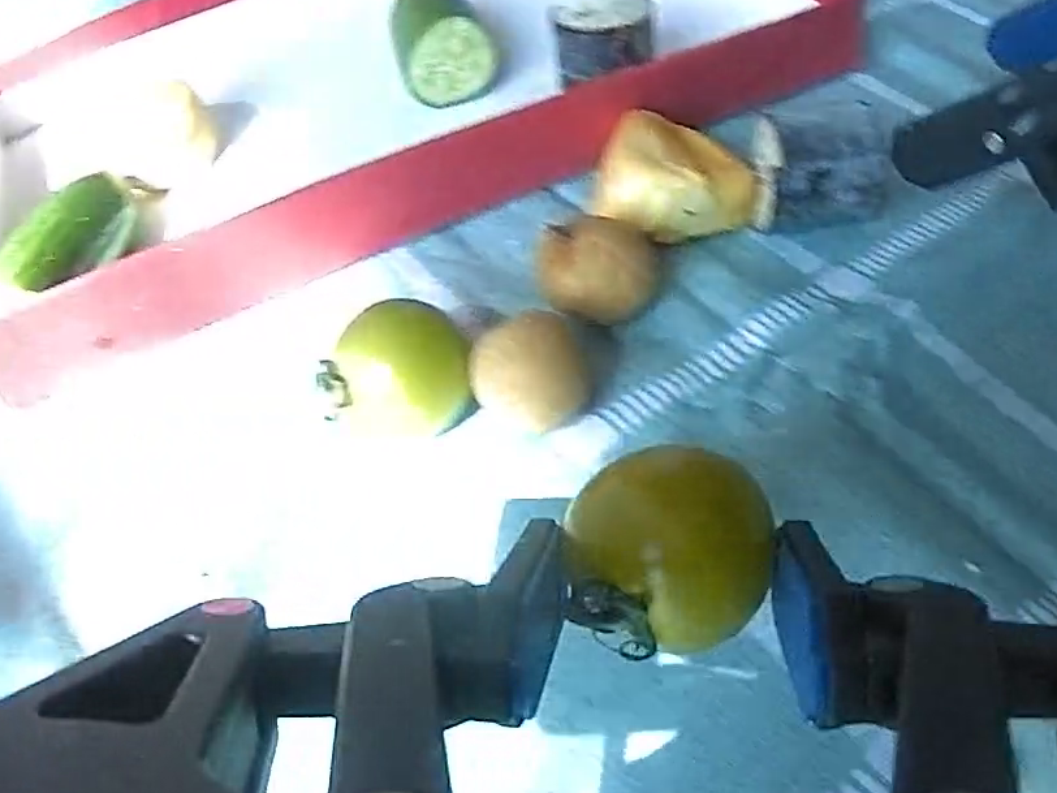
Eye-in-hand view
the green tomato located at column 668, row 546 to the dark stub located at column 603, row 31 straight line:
21.3 cm.
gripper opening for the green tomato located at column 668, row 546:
3.1 cm.
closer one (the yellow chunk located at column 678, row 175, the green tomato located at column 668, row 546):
The green tomato.
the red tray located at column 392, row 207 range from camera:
26.7 cm.
